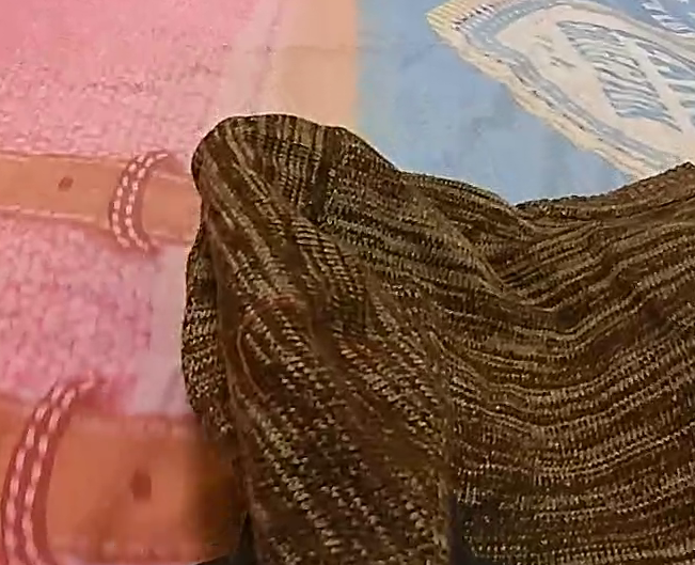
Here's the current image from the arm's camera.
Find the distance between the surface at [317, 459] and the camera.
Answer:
9.4 cm
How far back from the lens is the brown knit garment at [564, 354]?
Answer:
16.1 cm
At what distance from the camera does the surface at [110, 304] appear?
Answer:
19.0 cm
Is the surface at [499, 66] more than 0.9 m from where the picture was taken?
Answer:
No
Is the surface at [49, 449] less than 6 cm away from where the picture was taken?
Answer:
No
